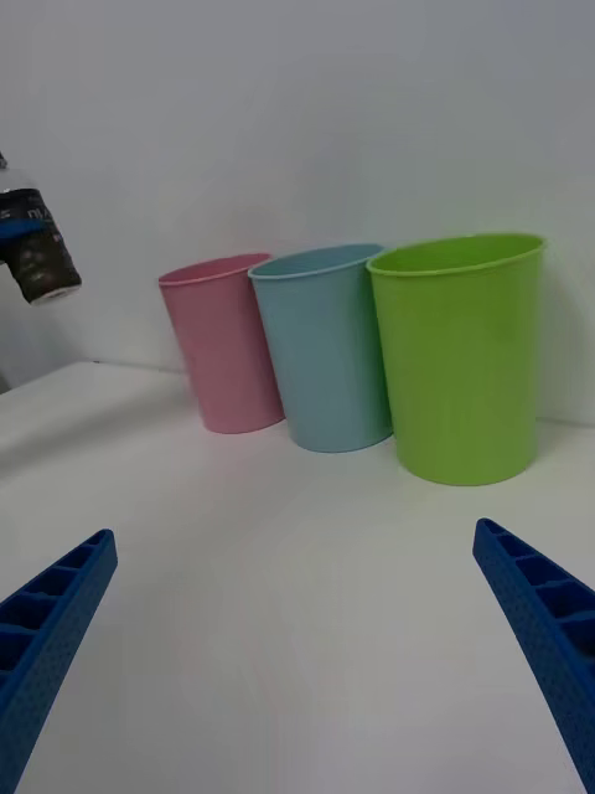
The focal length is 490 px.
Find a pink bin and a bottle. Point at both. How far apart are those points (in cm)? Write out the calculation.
Pink bin: at (224, 341), depth ~ 61.8 cm
Bottle: at (35, 248), depth ~ 45.9 cm
Difference in the image plane ~ 17.4 cm
Depth difference = 61.8 - 45.9 = 15.9 cm
Total distance = sqrt(difference in the image plane**2 + depth difference**2) = sqrt(17.4**2 + 15.9**2) = 23.6 cm
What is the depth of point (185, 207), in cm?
72.4
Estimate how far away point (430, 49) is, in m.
0.435
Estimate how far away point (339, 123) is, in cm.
52.4
